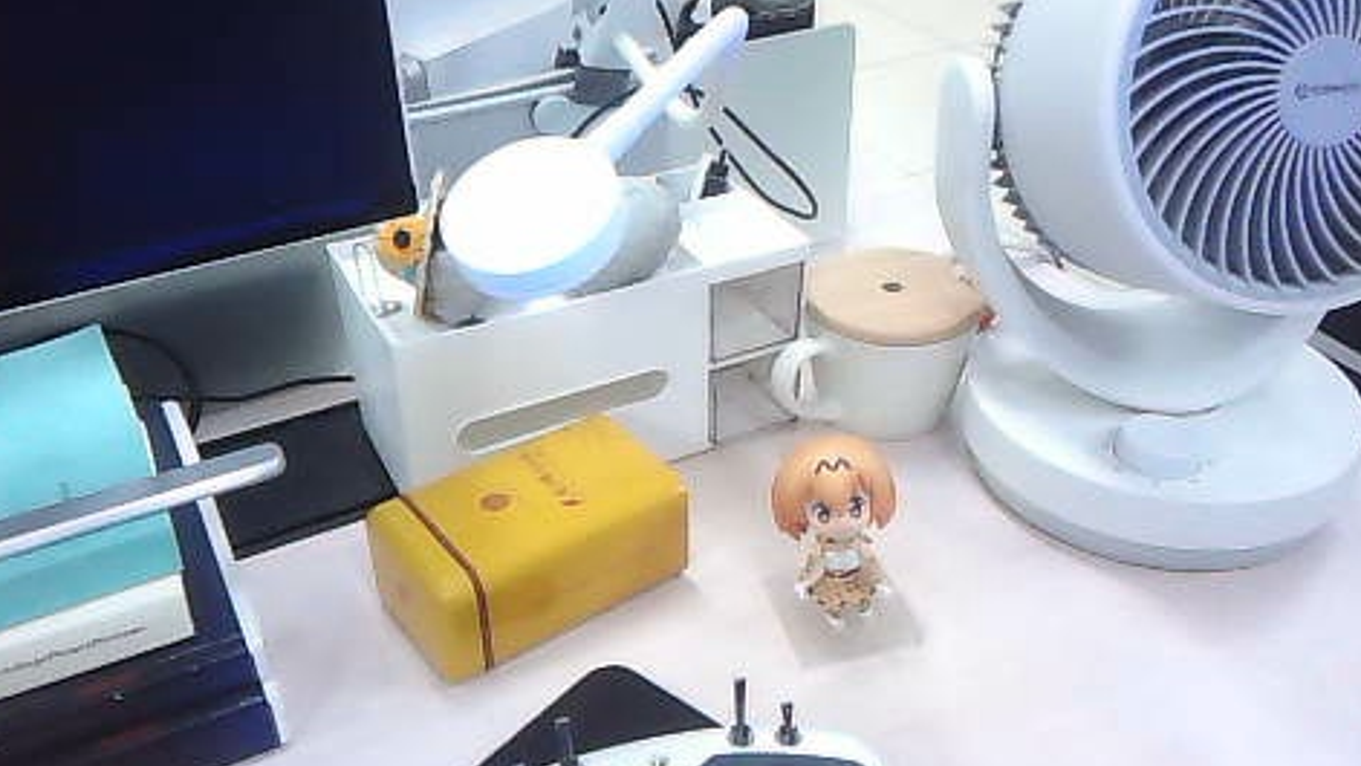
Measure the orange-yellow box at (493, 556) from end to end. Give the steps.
True span ≈ 14.8 cm
Edge pixels: (390, 608), (669, 469)
Span in pixels = √((669 − 390)² + (608 − 469)²) = 312 px
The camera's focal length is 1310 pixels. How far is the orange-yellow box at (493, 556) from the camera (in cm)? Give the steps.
Distance from the camera = focal length × true span / span in pixels = 1310 × 14.8 / 312 = 62.1 cm
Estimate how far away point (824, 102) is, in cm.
87.7
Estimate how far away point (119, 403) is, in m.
0.63
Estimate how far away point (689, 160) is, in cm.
76.2
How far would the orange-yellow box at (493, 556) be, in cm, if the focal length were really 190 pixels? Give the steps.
Distance from the camera = focal length × true span / span in pixels = 190 × 14.8 / 312 = 9.0 cm
